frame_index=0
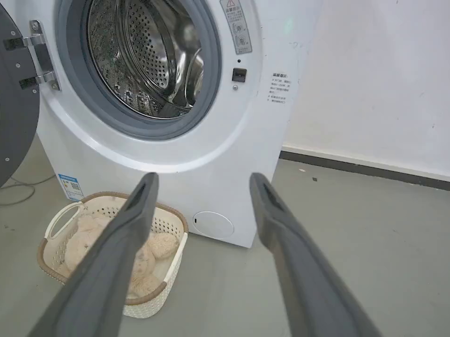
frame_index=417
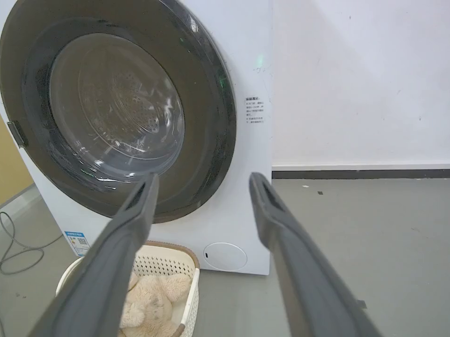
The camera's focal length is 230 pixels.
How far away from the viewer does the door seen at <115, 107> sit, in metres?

0.476 m

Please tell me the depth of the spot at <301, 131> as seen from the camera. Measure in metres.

0.932 m

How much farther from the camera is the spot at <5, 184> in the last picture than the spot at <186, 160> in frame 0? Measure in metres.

0.401 m

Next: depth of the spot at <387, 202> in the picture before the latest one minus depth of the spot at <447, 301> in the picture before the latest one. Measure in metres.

0.289 m

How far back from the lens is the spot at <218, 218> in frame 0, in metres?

0.598 m

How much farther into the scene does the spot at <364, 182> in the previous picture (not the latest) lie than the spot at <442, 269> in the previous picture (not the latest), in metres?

0.293 m

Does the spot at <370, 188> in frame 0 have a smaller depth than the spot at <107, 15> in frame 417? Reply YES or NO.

NO

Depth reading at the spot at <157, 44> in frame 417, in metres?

0.340 m

